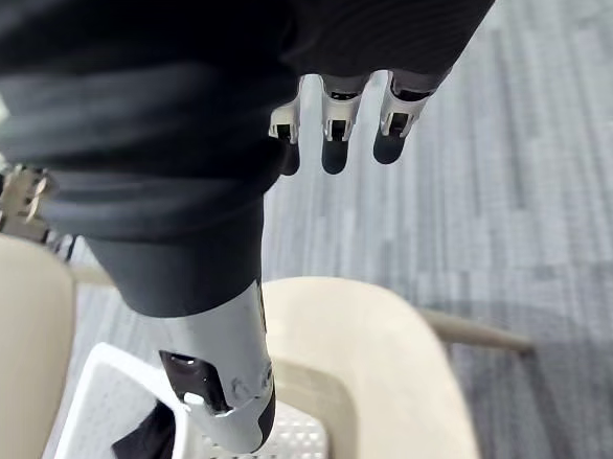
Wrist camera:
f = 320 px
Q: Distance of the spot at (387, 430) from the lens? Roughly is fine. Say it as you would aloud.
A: Two hundred ten millimetres
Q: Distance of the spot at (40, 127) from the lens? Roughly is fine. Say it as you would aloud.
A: Forty-three millimetres
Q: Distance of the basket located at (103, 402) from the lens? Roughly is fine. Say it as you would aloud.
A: Three hundred fifteen millimetres
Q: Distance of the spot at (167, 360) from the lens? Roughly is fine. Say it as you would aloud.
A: Sixty-four millimetres
